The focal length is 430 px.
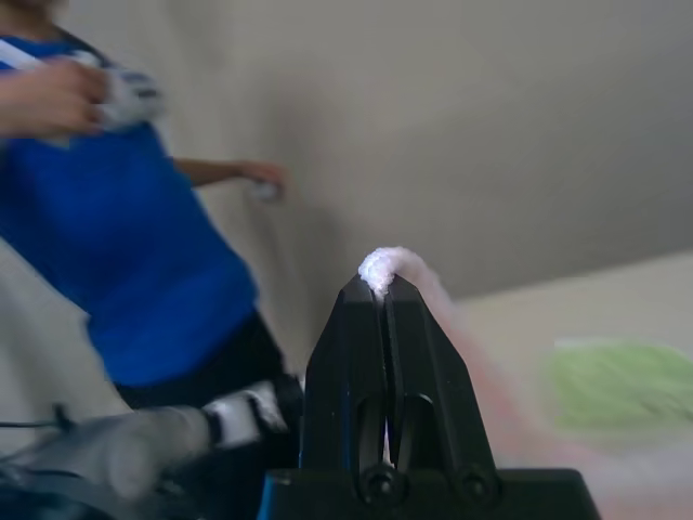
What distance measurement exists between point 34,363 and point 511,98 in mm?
1843

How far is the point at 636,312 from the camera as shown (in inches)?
23.34

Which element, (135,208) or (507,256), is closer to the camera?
(135,208)

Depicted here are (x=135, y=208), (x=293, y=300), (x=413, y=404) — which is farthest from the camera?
(x=293, y=300)

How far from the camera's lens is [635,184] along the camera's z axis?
1.000m

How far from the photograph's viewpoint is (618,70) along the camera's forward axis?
0.915 metres

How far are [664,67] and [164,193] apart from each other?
1037 millimetres

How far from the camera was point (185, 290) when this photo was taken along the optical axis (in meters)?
0.696

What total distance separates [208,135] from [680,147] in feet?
3.812

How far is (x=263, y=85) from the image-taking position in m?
1.100

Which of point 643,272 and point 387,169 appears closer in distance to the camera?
point 643,272

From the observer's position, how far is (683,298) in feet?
1.917

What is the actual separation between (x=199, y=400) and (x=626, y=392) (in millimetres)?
607

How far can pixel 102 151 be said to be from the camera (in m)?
0.593

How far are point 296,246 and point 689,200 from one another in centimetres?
98.5

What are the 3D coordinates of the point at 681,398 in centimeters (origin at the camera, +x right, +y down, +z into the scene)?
(37.1, 15.1, 45.9)

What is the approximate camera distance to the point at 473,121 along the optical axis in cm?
102.1

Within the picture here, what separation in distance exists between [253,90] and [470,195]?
0.625m

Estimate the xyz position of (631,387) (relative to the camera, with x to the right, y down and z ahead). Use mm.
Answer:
(341, 149, 493)

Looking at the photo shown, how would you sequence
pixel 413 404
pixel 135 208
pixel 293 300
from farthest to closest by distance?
pixel 293 300 > pixel 135 208 > pixel 413 404

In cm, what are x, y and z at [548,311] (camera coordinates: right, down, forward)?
(32.5, 8.1, 66.4)

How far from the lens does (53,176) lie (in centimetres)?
55.6
